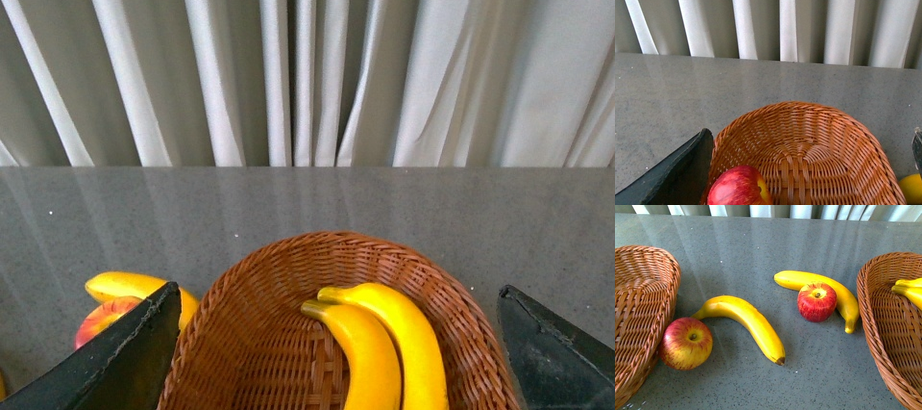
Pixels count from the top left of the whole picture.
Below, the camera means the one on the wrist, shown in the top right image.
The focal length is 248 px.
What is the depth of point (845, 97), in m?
0.559
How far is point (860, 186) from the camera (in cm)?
32.9
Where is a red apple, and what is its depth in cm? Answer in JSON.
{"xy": [738, 199], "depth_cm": 24.8}
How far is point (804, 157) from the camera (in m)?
0.392
